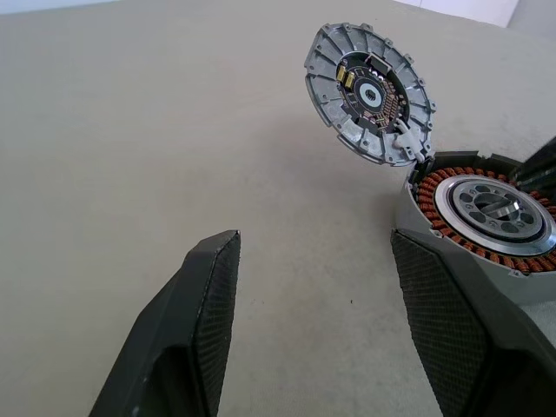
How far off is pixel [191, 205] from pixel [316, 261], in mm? It's about 79 mm.
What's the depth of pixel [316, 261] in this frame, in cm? Depth: 17.3 cm.
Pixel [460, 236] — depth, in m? The depth is 0.162 m.
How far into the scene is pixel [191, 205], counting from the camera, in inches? About 7.8 in.
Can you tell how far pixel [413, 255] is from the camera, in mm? It's about 89 mm away.
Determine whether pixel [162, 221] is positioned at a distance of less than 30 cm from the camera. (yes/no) Yes
